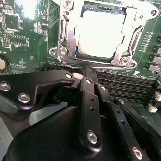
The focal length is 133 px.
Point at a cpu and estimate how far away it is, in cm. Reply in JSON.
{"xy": [100, 33], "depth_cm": 13.3}
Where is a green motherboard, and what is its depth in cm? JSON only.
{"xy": [21, 37], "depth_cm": 14.8}
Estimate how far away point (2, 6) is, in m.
0.133
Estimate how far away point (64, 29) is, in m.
0.135
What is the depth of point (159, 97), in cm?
15.8
